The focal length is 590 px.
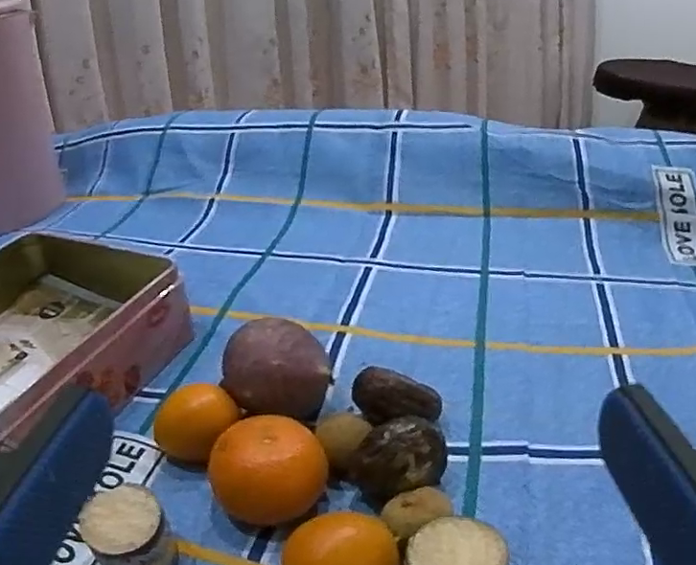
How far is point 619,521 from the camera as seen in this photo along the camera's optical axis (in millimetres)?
201

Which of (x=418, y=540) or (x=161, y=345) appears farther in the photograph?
(x=161, y=345)

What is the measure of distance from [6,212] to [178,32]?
34.29 inches

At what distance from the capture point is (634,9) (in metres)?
2.17

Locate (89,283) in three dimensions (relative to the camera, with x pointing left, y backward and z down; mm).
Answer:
(176, -375, 4)

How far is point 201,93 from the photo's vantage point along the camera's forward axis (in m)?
1.29

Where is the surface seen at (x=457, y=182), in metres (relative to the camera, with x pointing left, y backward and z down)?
(-0.087, -0.456, -0.079)

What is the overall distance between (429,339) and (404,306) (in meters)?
0.04

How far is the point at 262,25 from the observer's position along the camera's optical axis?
131.3cm

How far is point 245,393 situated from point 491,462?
11.0cm

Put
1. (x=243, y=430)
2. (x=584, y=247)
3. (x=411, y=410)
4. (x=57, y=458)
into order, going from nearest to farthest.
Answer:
(x=57, y=458) < (x=243, y=430) < (x=411, y=410) < (x=584, y=247)

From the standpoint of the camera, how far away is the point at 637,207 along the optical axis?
407 mm

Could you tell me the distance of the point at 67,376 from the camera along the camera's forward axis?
0.25m

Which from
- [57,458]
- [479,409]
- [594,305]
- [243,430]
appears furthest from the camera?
[594,305]

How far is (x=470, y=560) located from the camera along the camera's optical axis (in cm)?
17.2

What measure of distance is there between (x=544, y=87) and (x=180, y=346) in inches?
87.81

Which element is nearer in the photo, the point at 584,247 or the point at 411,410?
the point at 411,410

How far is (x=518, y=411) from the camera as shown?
0.878ft

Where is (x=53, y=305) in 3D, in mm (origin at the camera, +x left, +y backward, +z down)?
(203, -370, 20)

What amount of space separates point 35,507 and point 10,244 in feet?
1.12

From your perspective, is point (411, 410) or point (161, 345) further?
point (161, 345)

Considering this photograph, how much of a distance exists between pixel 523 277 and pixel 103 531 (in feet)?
0.95

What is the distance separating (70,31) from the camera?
1.00 metres
